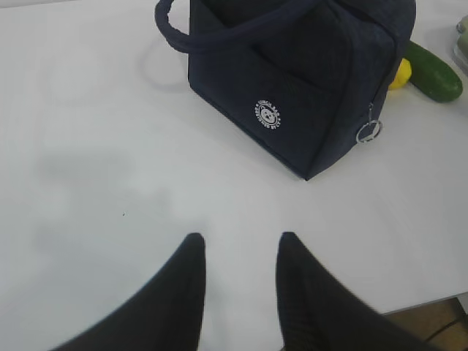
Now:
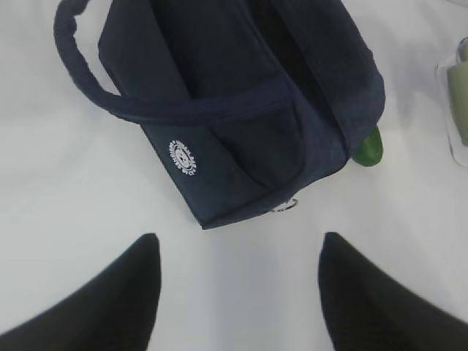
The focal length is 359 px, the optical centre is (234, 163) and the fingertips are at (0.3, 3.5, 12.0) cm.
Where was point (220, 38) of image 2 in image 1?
out of view
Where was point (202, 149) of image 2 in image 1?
[277, 90]
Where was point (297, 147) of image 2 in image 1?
[341, 29]
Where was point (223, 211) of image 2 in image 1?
[315, 150]
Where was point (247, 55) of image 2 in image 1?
out of view
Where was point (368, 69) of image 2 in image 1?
out of view
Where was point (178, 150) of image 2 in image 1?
[263, 109]
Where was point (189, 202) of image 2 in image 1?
[283, 158]
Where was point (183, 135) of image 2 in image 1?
[261, 90]
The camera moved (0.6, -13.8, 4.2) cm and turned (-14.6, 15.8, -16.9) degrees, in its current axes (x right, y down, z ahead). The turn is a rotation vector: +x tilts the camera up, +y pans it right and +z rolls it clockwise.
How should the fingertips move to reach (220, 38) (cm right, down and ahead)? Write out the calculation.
Same point in image 1: out of view, so can't triangulate
Depth ≈ 21.6 cm
Right of the camera = (x - centre x) × depth / focal length = (220 - 234) × 21.6 / 359 = -0.8 cm
Down from the camera = (y - centre y) × depth / focal length = (38 - 163) × 21.6 / 359 = -7.5 cm
Offset = (right, down, depth) - fingertips = (-0.8, -7.5, 21.6) - (0.3, 3.5, 12.0) = (-1.1, -11.0, 9.6) cm
Between the fingers? no
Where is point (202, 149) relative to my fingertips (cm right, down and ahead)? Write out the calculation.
Same point in image 1: (277, 90)
Lens distortion: small
Without the rotation = (277, 90) rotated by (14.6, -15.8, 16.9) degrees = (213, -9)
Shift in y = -9 - 149 = -158 px
Pixels from centre = -9 - 163 = -172 px
Depth = (focal length × move down - pixels from centre × move ahead) / shift = (359 × (-13.8) - (-172) × 4.2) / (-158) = (-4954.2 - (-722.4)) / (-158) = -4231.8 / (-158) = 26.8 cm
Right of the camera = (x - centre x) × depth / focal length = (202 - 234) × 26.8 / 359 = -2.4 cm
Down from the camera = (y - centre y) × depth / focal length = (149 - 163) × 26.8 / 359 = -1.0 cm
Offset = (right, down, depth) - fingertips = (-2.4, -1.0, 26.8) - (0.3, 3.5, 12.0) = (-2.7, -4.5, 14.8) cm
Between the fingers? no
